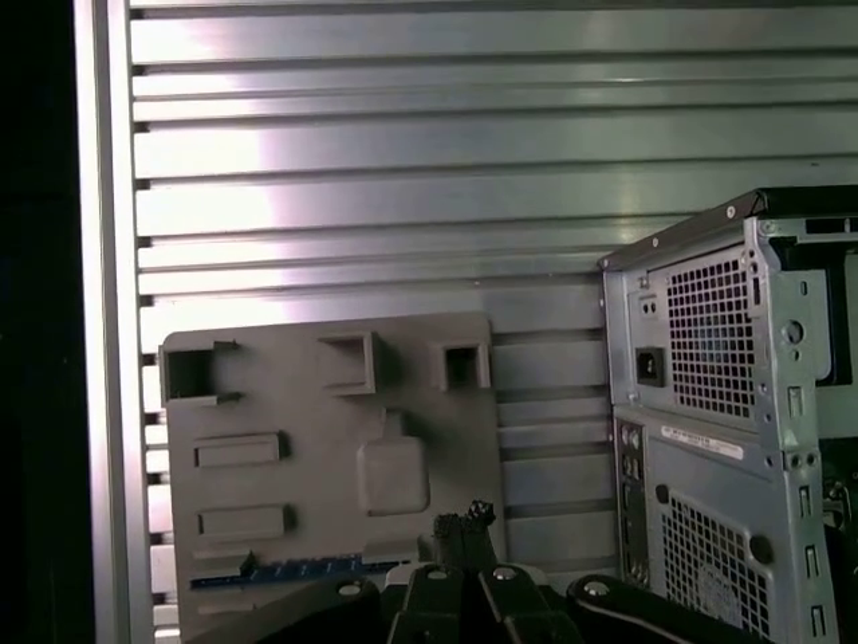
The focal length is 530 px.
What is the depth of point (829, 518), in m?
0.215
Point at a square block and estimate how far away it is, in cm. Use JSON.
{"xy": [392, 476], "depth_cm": 21.6}
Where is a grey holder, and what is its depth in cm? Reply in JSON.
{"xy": [307, 417], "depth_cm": 35.1}
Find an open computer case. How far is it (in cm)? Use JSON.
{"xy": [724, 428], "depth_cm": 24.5}
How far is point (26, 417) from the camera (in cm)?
107.8
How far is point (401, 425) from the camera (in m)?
0.338
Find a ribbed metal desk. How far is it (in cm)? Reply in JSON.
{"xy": [404, 176], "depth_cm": 36.8}
